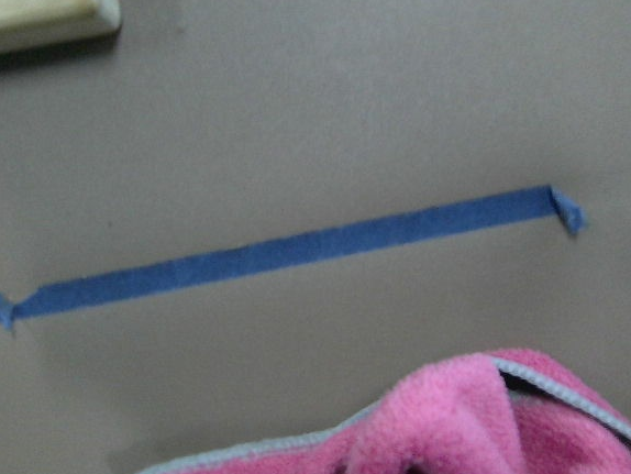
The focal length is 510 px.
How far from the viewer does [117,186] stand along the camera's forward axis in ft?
0.535

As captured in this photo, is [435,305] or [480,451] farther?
[435,305]

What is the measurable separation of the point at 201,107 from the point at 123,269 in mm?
58

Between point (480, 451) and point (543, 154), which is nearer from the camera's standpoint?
point (480, 451)

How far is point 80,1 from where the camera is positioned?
14.6 cm

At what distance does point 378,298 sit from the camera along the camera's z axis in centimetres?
16.2

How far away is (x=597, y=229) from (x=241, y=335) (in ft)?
0.383

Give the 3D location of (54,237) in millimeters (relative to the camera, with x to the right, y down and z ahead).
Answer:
(-84, 0, 164)

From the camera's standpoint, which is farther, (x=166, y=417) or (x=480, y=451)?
(x=166, y=417)

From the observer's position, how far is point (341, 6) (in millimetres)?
158

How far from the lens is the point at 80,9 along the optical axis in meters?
0.147

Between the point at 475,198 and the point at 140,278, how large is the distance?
0.110m

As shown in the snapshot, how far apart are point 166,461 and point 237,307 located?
5.6 cm

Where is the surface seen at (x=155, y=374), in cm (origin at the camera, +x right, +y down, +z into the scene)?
(-5.2, 4.5, 16.5)

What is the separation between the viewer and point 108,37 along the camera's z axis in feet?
0.526

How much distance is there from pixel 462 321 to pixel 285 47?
103 mm

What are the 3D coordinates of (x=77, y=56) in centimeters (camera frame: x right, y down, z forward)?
(-7.6, -5.7, 16.1)

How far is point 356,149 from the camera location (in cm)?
16.0

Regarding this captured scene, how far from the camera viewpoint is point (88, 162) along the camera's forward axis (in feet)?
0.534

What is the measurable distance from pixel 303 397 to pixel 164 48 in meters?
0.119

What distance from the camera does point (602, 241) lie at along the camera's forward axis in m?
0.158
